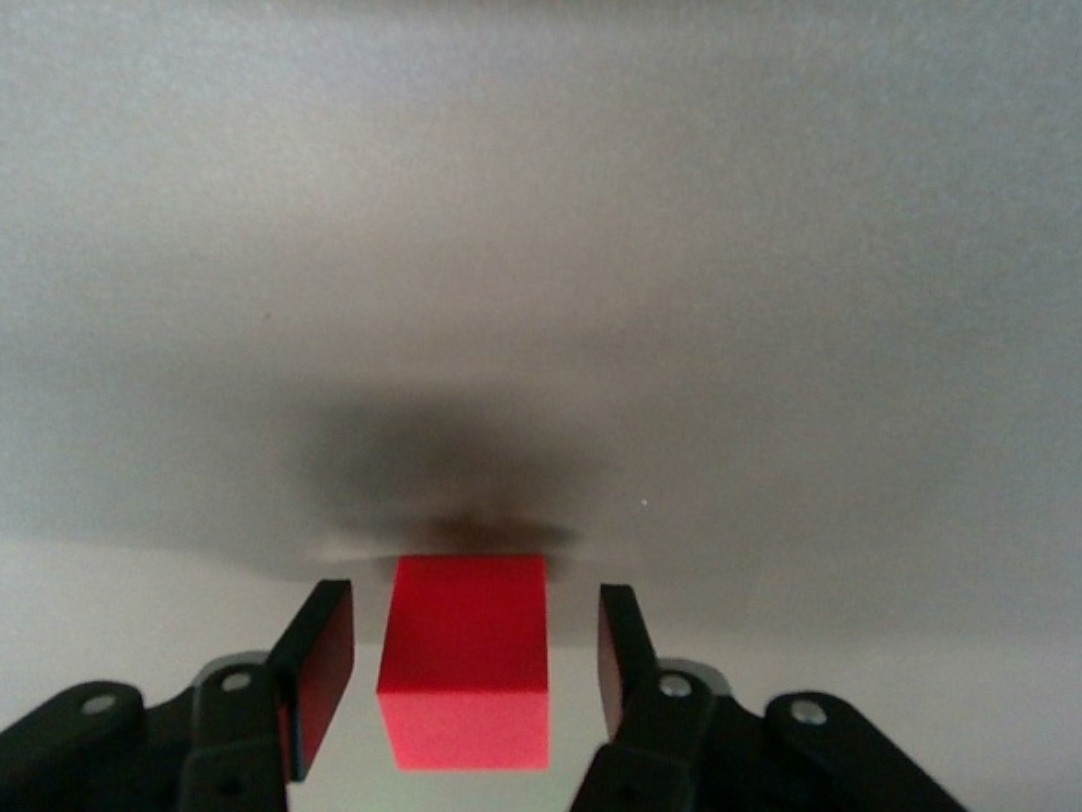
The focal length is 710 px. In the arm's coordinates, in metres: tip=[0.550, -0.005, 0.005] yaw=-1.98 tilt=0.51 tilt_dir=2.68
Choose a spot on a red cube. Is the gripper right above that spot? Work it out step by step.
Red cube: at (463, 682)
Going straight down, the gripper lands at: (473, 648)
Error right in the image ≈ 0.001 m
Error up in the image ≈ 0.013 m, ignoring height (the point only appears below the landing spot because of the viewpoint)
Image right, in the arm's axes = (cos(yaw), sin(yaw)) = (cos(-1.98), sin(-1.98)) = (-0.398, -0.917)
Image up, in the arm's axes = (-sin(yaw), cos(yaw)) = (0.917, -0.398)
Move = error right × image right + error up × image up = 0.001 × (-0.398, -0.917) + 0.013 × (0.917, -0.398) = (0.012, -0.006) m
Target = tip + move = (0.550, -0.005) + (0.012, -0.006) = (0.562, -0.011) m
Distance to move = √(0.012² + (-0.006)²) = 0.013 m
Lined up (within 0.02 m)? 0.013 < 0.02, so yes
